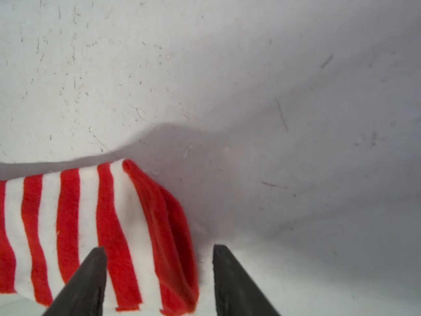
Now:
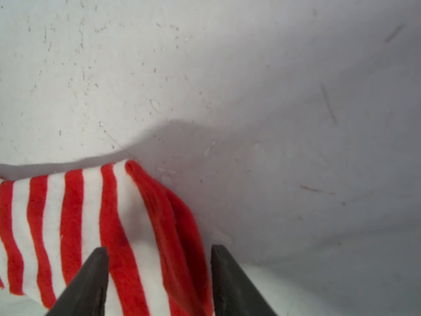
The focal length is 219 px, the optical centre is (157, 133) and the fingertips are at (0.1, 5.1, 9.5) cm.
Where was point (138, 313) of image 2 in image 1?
[131, 300]
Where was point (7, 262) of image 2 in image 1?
out of view
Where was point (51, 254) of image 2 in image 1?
[46, 249]
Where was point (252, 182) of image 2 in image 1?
[223, 179]
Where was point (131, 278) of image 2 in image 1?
[125, 268]
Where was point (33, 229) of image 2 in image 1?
[27, 226]
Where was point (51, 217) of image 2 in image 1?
[46, 214]
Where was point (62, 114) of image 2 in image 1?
[53, 119]
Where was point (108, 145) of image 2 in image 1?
[97, 148]
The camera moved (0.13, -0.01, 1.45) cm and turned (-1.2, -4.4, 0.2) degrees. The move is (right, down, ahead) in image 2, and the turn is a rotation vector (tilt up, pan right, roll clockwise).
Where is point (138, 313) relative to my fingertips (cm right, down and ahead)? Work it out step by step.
Same point in image 1: (131, 300)
Lens distortion: small
With the camera's turn undone = (131, 300) rotated by (1.2, 4.4, -0.2) degrees = (149, 292)
Shift in y = 292 - 313 = -21 px
Pixels from centre = 292 - 133 = 159 px
Depth = (focal length × move down - pixels from centre × move ahead) / shift = (219 × (-0.01) - 159 × 1.45) / (-21) = (-2.19 - 230.55) / (-21) = -232.74 / (-21) = 11.1 cm
Right of the camera ≈ -0.9 cm
Down from the camera ≈ 8.5 cm
Offset = (right, down, depth) - fingertips = (-0.9, 8.5, 11.1) - (0.1, 5.1, 9.5) = (-1.0, 3.4, 1.6) cm
Between the fingers? no
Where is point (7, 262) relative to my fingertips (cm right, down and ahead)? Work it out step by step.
Same point in image 1: out of view, so can't triangulate
Depth by eye ≈ 16.0 cm
Right of the camera ≈ -11.0 cm
Down from the camera ≈ 8.8 cm
Offset = (right, down, depth) - fingertips = (-11.0, 8.8, 16.0) - (0.1, 5.1, 9.5) = (-11.1, 3.7, 6.5) cm
Between the fingers? no
